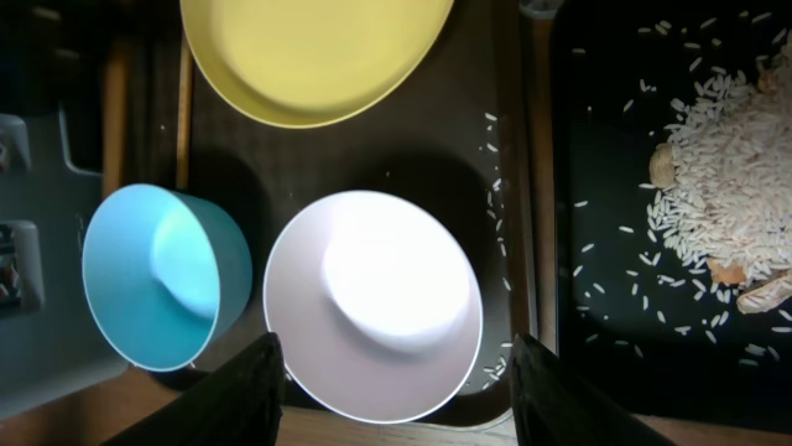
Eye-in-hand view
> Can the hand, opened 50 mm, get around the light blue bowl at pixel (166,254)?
No.
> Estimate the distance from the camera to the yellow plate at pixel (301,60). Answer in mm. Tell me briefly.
Estimated at 254 mm.
